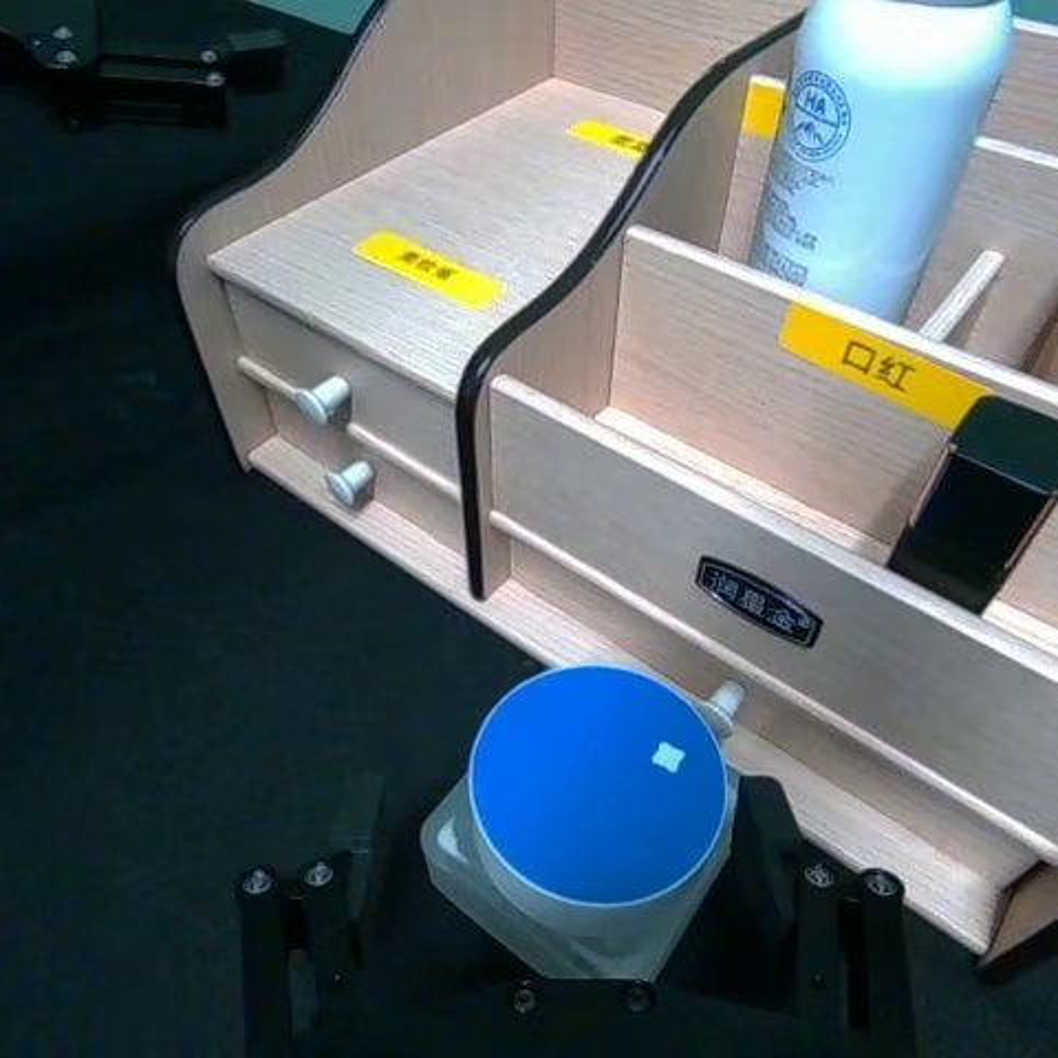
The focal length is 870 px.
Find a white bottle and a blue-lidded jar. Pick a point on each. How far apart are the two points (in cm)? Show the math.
White bottle: pixel (876, 155), depth ≈ 18.6 cm
Blue-lidded jar: pixel (596, 790), depth ≈ 17.7 cm
Difference in the image plane ≈ 14.8 cm
Depth difference = 18.6 − 17.7 = 0.9 cm
Distance = √(difference in the image plane² + depth difference²) = √(14.8² + 0.9²) = 14.8 cm
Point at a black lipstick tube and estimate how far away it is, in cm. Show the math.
Location: (986, 505)
Edges: (941, 593), (1035, 414)
Apparent size = √((1035 − 941)² + (593 − 414)²) = 202 px
True size ≈ 3.7 cm
Depth = focal length × true size ÷ apparent size = 870 × 3.7 ÷ 202 = 15.9 cm
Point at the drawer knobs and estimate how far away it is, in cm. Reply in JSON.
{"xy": [325, 400], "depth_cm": 25.0}
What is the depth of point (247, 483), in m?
0.309
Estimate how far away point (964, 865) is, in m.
0.214
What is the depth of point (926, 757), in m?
0.188
